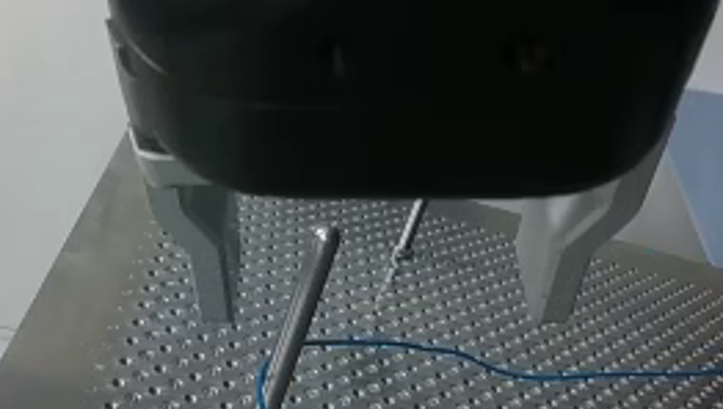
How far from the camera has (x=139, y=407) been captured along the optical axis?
0.43 meters

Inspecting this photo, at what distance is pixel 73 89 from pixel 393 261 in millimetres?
760

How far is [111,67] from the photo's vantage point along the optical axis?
4.070 ft

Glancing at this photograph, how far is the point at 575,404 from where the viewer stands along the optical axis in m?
0.58

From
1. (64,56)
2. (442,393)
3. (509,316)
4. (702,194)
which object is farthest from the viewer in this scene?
(64,56)

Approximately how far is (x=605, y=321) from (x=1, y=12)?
0.94 metres

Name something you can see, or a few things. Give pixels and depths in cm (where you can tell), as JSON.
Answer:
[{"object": "blue cable", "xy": [500, 371]}, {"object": "upright metal post", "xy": [280, 371], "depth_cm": 35.8}]

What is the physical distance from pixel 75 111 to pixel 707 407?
98.2 cm

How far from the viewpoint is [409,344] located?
544mm

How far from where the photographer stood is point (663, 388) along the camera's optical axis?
2.093 feet

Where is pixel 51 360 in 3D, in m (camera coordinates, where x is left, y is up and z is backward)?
(0.168, -0.084, -0.444)

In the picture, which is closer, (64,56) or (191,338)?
(191,338)

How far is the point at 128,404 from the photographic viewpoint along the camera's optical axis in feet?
1.42

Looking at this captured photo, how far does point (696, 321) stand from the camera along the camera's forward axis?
2.531ft

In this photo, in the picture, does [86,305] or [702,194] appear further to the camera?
[702,194]

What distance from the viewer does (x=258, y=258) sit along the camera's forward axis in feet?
2.03

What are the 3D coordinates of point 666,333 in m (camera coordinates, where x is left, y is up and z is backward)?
(-0.261, -0.110, -0.727)

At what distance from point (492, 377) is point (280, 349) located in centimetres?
25.9
